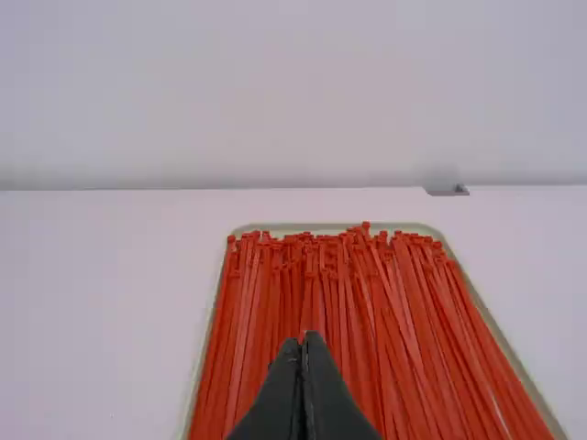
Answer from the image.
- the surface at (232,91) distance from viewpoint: 0.511 m.
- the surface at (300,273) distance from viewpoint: 0.376 m.
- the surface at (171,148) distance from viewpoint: 0.551 m.
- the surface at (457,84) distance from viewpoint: 0.518 m.
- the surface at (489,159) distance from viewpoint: 0.581 m.
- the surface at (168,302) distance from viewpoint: 0.353 m.
